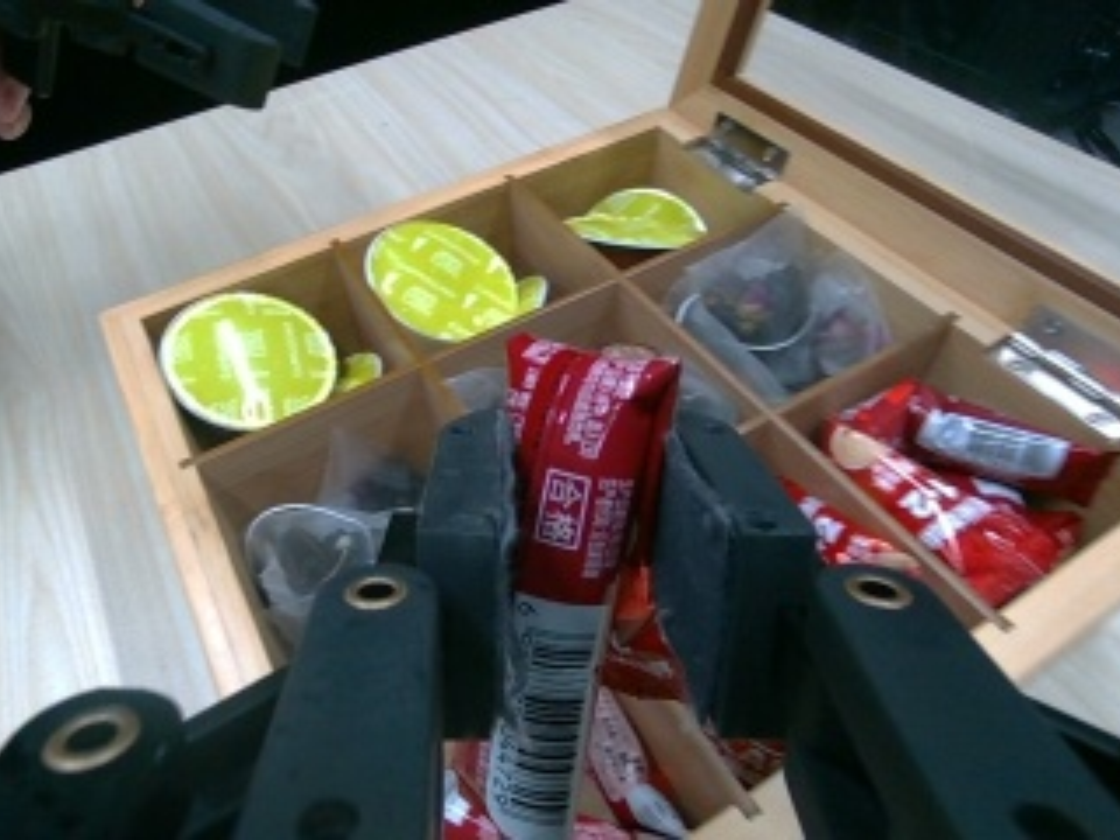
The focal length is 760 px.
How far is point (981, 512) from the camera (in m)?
0.177
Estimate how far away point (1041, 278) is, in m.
0.210
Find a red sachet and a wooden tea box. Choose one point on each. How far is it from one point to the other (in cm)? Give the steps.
Red sachet: at (943, 428), depth ≈ 20.8 cm
Wooden tea box: at (1048, 323), depth ≈ 21.0 cm
Difference across the image ≈ 4.3 cm
Depth difference = 21.0 - 20.8 = 0.2 cm
Total distance = sqrt(difference across the image^2 + depth difference^2) = sqrt(4.3^2 + 0.2^2) = 4.3 cm
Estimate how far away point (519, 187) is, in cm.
27.9
